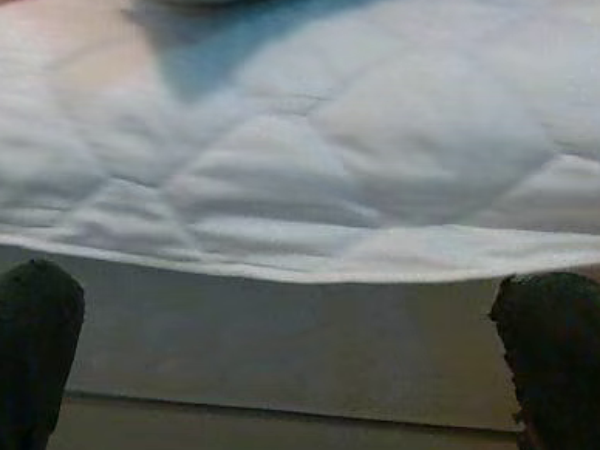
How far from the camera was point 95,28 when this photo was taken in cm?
44.0

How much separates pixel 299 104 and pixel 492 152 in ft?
0.38

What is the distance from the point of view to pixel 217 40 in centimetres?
41.4

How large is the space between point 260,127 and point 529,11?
0.596 ft

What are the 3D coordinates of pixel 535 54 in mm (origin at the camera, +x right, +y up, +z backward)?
(136, 99, -382)

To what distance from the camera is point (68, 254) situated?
41.6 centimetres

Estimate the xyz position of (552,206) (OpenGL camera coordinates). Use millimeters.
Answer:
(141, 10, -367)

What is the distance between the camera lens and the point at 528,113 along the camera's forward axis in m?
0.37

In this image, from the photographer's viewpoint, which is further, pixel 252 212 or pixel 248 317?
pixel 248 317

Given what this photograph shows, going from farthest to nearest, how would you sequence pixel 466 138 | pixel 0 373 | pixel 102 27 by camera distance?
pixel 102 27 > pixel 466 138 > pixel 0 373

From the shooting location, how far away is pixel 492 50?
0.39 metres

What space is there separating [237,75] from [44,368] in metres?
0.34

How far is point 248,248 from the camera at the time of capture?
39.6 cm

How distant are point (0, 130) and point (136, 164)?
0.335 ft

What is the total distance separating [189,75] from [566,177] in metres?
0.23

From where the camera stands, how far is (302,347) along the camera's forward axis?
0.48m

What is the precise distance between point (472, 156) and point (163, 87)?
19.5 cm

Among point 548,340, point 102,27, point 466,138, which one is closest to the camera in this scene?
point 548,340

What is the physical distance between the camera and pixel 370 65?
15.41 inches

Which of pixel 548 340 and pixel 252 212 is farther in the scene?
pixel 252 212

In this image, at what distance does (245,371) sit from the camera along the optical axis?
512mm

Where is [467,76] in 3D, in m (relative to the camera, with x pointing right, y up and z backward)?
(0.097, 0.087, -0.379)

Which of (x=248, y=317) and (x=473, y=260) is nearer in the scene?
(x=473, y=260)
